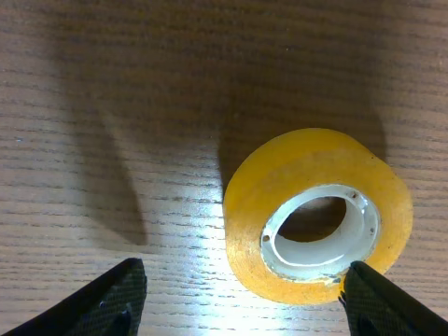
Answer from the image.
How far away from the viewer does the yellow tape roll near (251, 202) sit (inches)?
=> 3.2 inches.
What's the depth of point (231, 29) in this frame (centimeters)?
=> I'd estimate 8.1 centimeters.
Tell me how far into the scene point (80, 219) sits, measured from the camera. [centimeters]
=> Estimated at 10.3 centimeters.
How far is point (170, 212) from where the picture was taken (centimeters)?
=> The camera is 10.3 centimeters from point (170, 212).
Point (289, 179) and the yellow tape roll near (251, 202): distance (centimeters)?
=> Straight line: 1.2 centimeters.
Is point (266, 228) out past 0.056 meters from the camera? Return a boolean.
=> True
